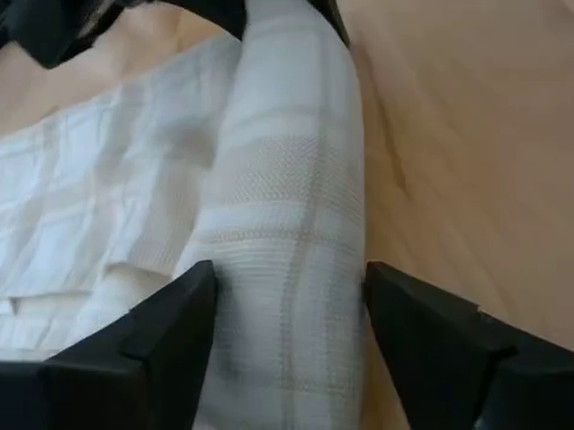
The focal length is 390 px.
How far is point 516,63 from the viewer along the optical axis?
0.143 m

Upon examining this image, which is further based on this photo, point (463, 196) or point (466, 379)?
point (463, 196)

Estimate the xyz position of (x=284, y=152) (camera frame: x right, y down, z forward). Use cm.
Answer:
(-0.1, -1.9, 11.6)

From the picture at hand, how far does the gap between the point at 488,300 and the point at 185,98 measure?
0.185 metres

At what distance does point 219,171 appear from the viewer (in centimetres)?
12.9

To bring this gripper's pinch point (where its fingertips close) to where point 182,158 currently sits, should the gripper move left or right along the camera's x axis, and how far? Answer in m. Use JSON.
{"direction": "left", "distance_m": 0.054}

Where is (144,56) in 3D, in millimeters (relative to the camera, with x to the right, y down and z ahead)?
(-112, -124, 294)

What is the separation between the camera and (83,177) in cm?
23.7

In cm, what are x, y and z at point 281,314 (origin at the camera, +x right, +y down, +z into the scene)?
(-0.2, 2.5, 9.6)

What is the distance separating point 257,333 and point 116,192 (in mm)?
153

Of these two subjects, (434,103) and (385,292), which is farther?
(434,103)

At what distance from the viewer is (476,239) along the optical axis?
12.0 cm

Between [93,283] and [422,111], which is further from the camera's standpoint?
[93,283]

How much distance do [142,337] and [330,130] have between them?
84 millimetres

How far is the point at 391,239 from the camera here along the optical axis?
0.434 feet

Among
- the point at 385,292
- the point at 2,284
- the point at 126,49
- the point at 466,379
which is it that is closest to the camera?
the point at 466,379

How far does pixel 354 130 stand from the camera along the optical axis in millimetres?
129

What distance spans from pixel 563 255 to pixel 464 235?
0.024m

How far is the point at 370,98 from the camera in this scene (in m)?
0.167

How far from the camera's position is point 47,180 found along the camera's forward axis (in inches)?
10.22

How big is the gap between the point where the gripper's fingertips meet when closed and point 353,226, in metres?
0.025

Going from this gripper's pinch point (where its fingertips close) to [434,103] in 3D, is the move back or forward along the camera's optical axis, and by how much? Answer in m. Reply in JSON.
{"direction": "forward", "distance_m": 0.040}

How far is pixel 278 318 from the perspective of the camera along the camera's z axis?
9.6 centimetres

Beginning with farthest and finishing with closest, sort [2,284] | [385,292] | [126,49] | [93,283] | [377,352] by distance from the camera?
[126,49] > [2,284] > [93,283] > [377,352] > [385,292]

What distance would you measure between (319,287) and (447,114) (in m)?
0.087

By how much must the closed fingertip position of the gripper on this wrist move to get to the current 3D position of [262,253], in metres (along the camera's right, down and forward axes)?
(-0.007, -0.010, -0.007)

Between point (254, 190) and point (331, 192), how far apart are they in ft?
0.073
